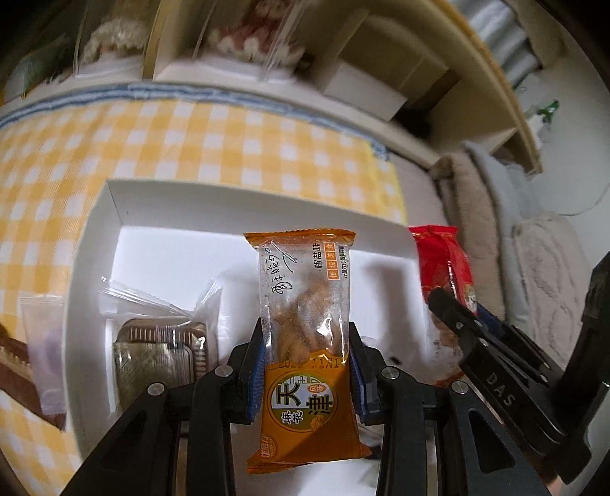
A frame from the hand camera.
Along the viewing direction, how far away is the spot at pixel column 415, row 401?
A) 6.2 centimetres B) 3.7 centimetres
A
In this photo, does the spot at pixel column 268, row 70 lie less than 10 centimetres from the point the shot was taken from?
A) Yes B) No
B
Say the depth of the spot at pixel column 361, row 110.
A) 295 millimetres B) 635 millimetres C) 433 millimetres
A
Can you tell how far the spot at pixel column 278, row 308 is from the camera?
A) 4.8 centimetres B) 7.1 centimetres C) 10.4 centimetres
C
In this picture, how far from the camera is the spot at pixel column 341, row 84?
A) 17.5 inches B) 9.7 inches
B
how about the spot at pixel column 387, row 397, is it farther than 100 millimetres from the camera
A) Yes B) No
B
